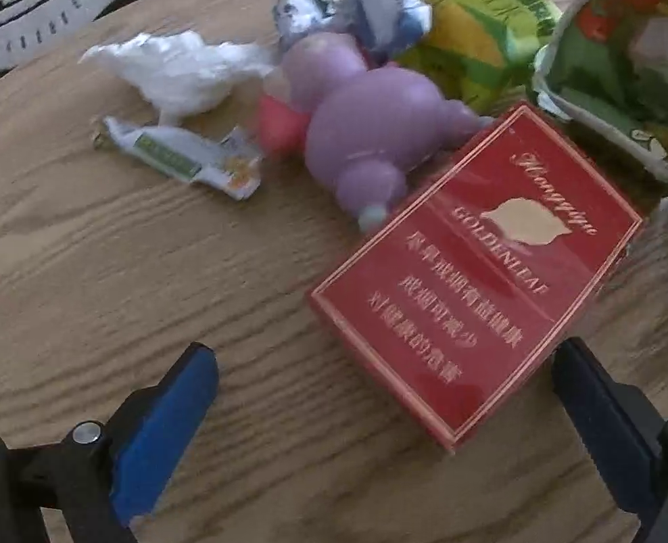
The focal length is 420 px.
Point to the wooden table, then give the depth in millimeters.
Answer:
(42, 263), 151 millimeters

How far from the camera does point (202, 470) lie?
10.9 centimetres

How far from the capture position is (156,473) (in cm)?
7.9

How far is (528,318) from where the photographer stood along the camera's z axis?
0.303 feet

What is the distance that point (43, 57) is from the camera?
247mm

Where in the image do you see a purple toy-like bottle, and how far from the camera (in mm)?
(373, 128), 113 mm

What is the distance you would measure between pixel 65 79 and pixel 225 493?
0.884 ft

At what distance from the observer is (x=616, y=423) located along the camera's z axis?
69 millimetres

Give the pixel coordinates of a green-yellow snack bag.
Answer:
[481, 26]

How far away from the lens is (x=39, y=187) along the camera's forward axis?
17.3 centimetres

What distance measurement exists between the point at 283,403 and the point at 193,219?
3.01 inches

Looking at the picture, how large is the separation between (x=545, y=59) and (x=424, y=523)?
0.151 meters

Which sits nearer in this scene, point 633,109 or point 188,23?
point 633,109

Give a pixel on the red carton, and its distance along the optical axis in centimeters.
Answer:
(481,290), 9.7 centimeters

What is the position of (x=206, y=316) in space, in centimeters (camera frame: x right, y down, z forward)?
(-4.2, 1.5, 13.2)

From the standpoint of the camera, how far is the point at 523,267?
0.097 metres

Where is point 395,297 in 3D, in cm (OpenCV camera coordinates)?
(1.5, 0.6, 10.0)

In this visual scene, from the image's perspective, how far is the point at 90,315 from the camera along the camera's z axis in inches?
5.37

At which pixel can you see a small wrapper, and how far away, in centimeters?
[191, 155], 14.9 centimeters

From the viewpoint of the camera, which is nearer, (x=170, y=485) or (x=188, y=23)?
(x=170, y=485)

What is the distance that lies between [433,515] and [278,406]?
0.053 metres

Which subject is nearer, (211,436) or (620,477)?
(620,477)
